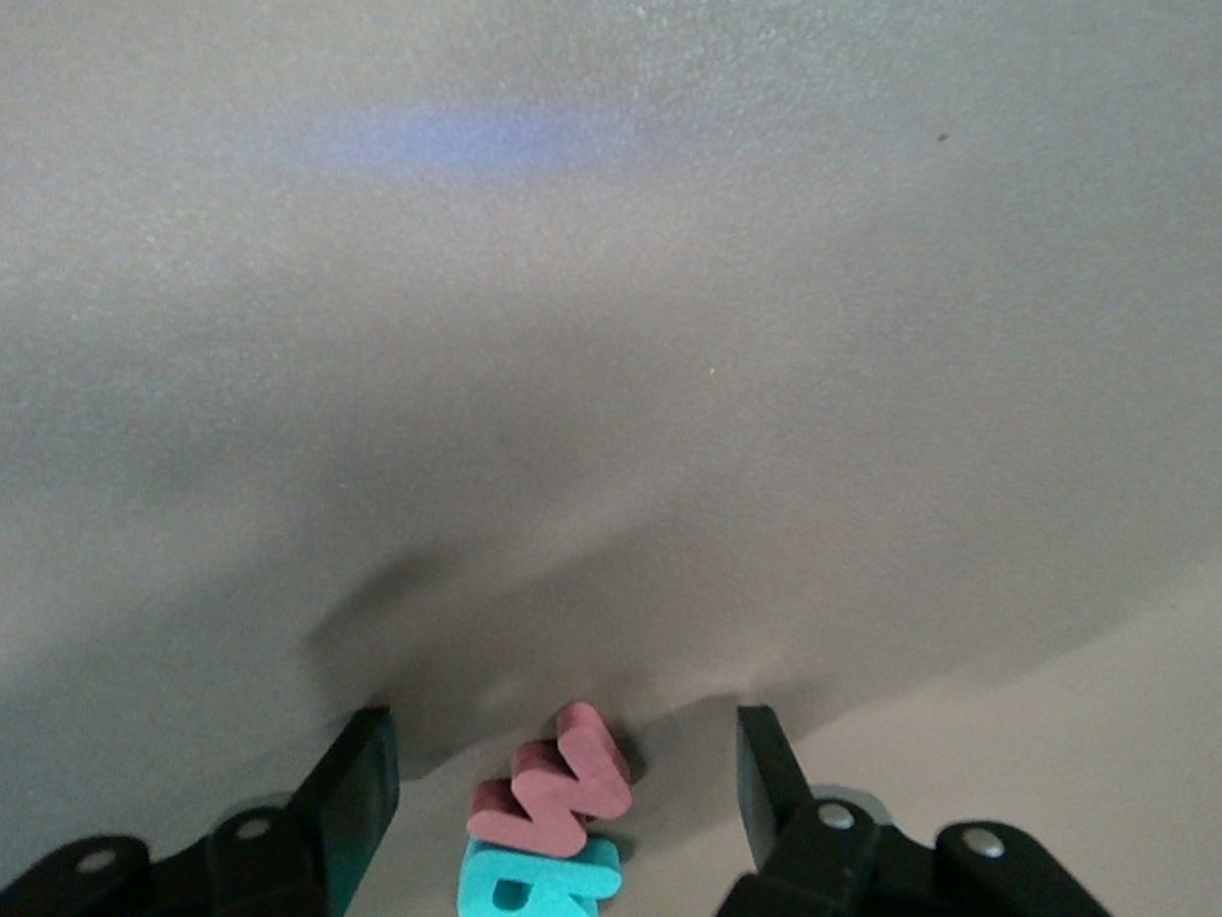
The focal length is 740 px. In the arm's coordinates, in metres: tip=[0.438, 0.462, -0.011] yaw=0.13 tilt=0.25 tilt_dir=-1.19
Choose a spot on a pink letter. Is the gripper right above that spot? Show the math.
Pink letter: pixel (554, 789)
Where the gripper would land: (566, 730)
Gap right in the image ≈ -0.002 m
Gap up in the image ≈ -0.003 m
Image right, in the arm's axes = (cos(yaw), sin(yaw)) = (cos(0.13), sin(0.13)) = (0.992, 0.130)
Image up, in the arm's axes = (-sin(yaw), cos(yaw)) = (-0.130, 0.992)
Move = gap right × image right + gap up × image up = -0.002 × (0.992, 0.130) + (-0.003) × (-0.130, 0.992) = (-0.002, -0.003) m
Target = tip + move = (0.438, 0.462) + (-0.002, -0.003) = (0.436, 0.459) m
Length of the move = √((-0.002)² + (-0.003)²) = 0.004 m
Lined up (within 0.02 m)? 0.004 < 0.02, so yes
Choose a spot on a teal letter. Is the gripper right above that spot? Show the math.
Teal letter: pixel (539, 875)
Where the gripper would land: (566, 730)
Gap right in the image ≈ -0.006 m
Gap up in the image ≈ -0.026 m
Image right, in the arm's axes = (cos(yaw), sin(yaw)) = (cos(0.13), sin(0.13)) = (0.992, 0.130)
Image up, in the arm's axes = (-sin(yaw), cos(yaw)) = (-0.130, 0.992)
Move = gap right × image right + gap up × image up = -0.006 × (0.992, 0.130) + (-0.026) × (-0.130, 0.992) = (-0.003, -0.027) m
Target = tip + move = (0.438, 0.462) + (-0.003, -0.027) = (0.435, 0.435) m
Length of the move = √((-0.003)² + (-0.027)²) = 0.027 m
Lined up (within 0.02 m)? 0.027 ≥ 0.02, so no
